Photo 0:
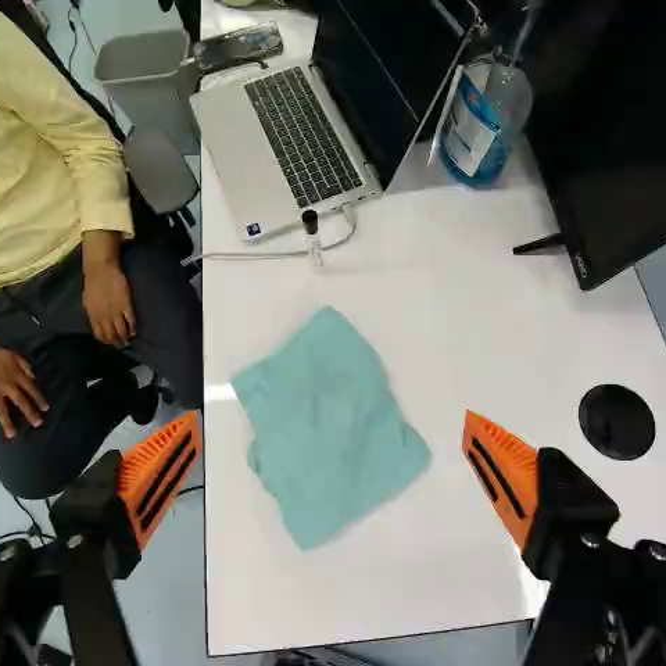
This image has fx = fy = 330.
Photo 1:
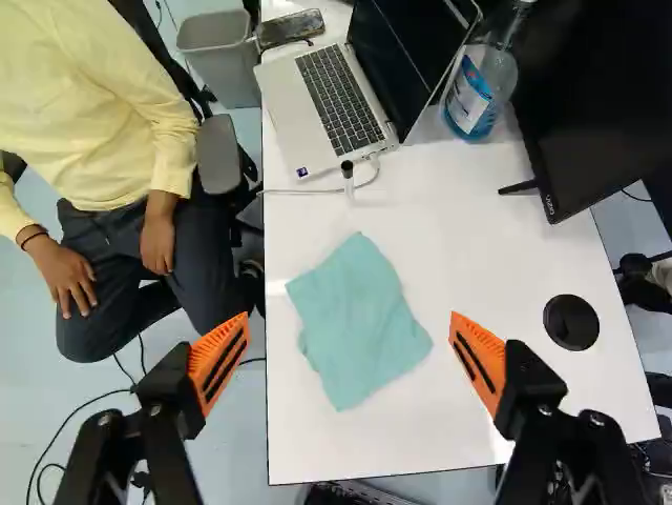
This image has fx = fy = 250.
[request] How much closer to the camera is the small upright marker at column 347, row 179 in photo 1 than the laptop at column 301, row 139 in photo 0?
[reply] 132 mm
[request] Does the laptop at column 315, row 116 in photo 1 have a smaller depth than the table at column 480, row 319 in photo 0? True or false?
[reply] false
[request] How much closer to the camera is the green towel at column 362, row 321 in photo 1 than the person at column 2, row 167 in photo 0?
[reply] 130 mm
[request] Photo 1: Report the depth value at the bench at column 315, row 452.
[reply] 381 mm
